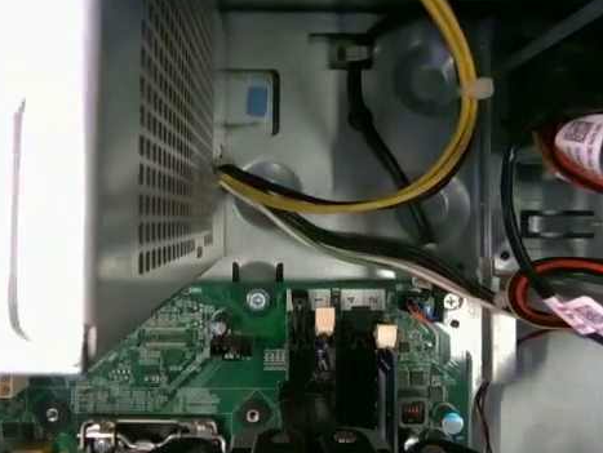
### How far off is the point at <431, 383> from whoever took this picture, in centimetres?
19.9 centimetres

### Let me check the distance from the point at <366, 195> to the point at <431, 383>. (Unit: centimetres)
7.6 centimetres

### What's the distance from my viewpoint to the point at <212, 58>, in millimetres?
157 millimetres

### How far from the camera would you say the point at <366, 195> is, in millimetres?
207 millimetres

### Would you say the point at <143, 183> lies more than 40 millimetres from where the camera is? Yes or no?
Yes

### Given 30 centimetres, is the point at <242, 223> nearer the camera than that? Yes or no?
Yes

